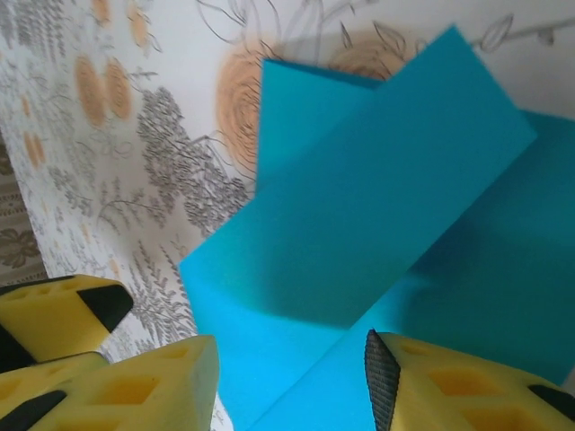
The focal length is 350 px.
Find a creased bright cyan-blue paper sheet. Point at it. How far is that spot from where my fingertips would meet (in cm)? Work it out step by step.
Where the fingertips would meet: at (294, 348), depth ≈ 9.3 cm
Creased bright cyan-blue paper sheet: at (278, 285), depth ≈ 9.3 cm
Forward = object depth - fingertip depth = 9.3 - 9.3 = 0.0 cm
Right of the fingertips ≈ -0.4 cm
Down from the fingertips ≈ -1.7 cm
Straight-line distance = √(forward² + right² + down²) = √(0.0² + (-0.4)² + (-1.7)²) = 1.7 cm
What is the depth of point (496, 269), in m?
0.075
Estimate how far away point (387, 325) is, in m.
0.099
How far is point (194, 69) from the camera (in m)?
0.129
